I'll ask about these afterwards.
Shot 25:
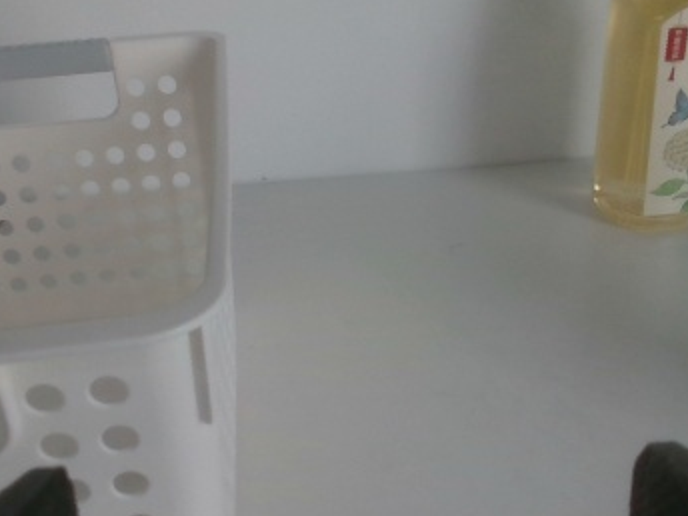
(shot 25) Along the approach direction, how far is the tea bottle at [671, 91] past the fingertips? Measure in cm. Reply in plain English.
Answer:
About 38.4 cm along the axis.
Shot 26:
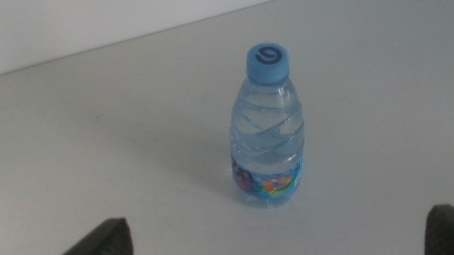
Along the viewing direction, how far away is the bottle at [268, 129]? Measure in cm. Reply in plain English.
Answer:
Roughly 35.9 cm from the viewpoint.
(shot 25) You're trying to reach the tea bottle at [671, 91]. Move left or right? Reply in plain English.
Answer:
My answer: right.
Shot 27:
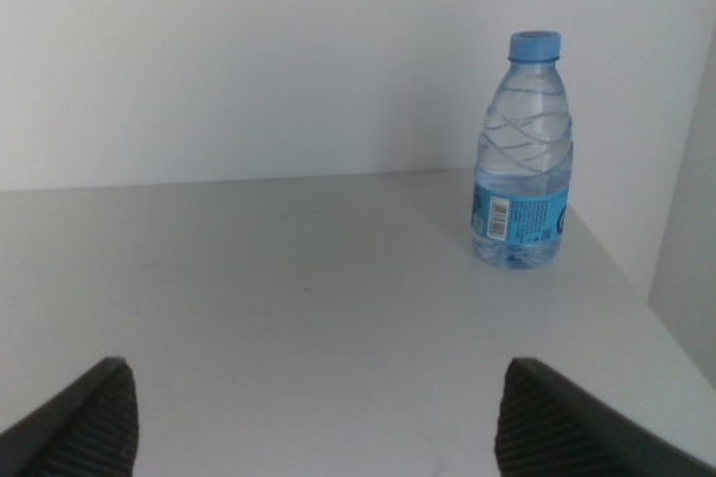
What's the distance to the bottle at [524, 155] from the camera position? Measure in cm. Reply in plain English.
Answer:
40.6 cm or so.
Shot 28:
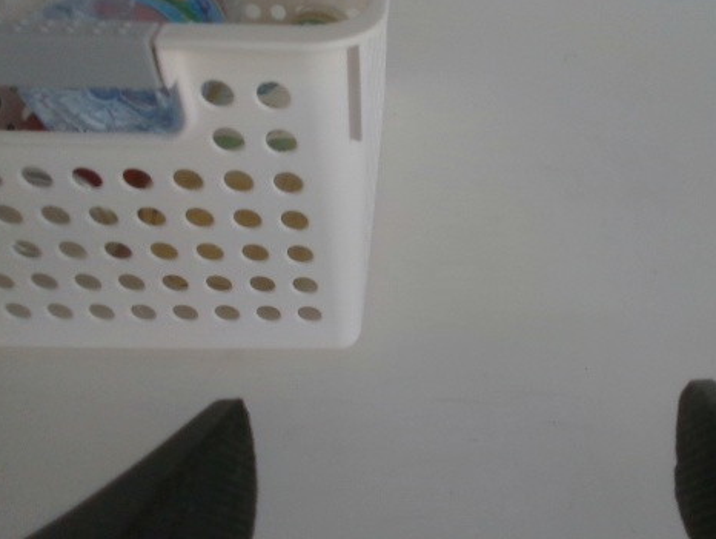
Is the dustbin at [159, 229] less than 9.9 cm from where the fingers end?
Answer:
no
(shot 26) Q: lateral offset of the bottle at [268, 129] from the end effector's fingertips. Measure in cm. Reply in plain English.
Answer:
Should be 0.3 cm to the left.
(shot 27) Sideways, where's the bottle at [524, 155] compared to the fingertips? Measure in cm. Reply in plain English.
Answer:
Around 15.1 cm to the right.
